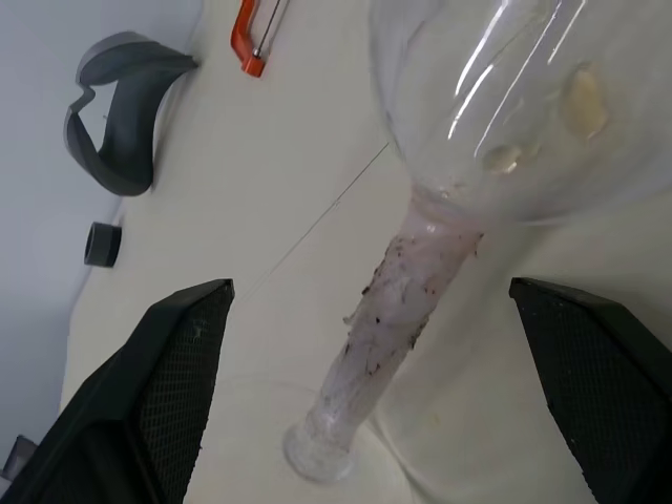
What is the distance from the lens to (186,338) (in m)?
0.072

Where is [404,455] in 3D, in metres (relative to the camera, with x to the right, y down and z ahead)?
(0.024, 0.062, 0.125)

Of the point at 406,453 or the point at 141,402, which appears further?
the point at 406,453

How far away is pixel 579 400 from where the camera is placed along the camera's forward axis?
75 mm

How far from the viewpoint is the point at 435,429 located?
0.116 metres

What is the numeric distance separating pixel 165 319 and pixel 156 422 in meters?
0.017

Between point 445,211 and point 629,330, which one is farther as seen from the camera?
point 445,211

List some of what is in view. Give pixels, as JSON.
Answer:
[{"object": "wine glass", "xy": [420, 263]}]

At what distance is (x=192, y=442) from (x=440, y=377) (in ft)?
0.231

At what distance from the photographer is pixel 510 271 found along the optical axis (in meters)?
0.101

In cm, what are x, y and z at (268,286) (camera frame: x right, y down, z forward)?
(-3.2, 1.9, 22.9)

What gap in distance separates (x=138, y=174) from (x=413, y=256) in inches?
18.26

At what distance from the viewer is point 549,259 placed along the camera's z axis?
95 mm

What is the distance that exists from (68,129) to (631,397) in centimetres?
45.3

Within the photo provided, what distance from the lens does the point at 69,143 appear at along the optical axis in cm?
38.9

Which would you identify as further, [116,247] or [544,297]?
[116,247]

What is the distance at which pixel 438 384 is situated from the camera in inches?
4.58

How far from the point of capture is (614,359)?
66mm
